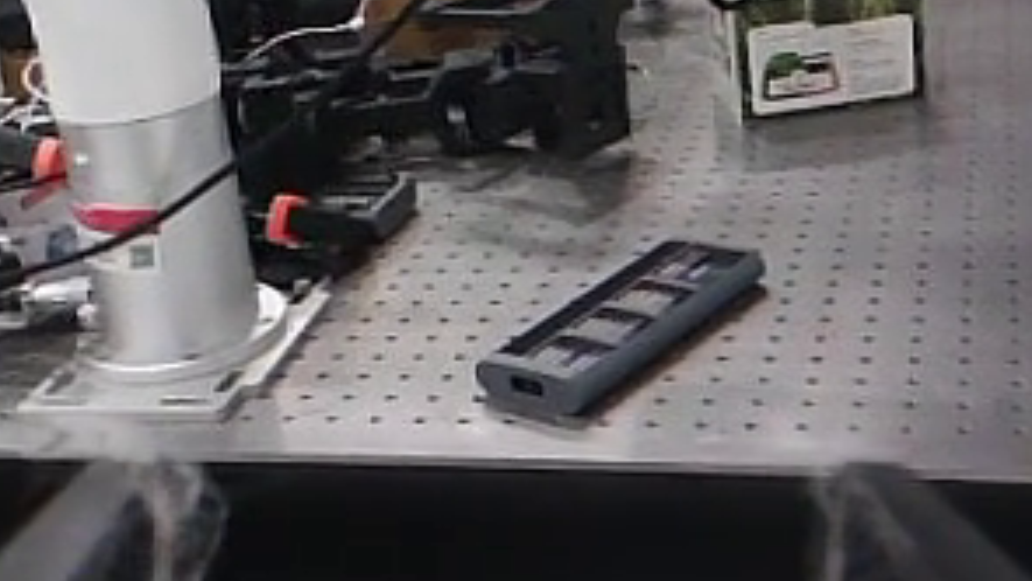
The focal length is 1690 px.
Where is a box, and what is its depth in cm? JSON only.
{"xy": [834, 33], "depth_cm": 126.4}
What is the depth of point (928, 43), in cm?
141.3
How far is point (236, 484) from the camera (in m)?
0.884
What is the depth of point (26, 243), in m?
1.053
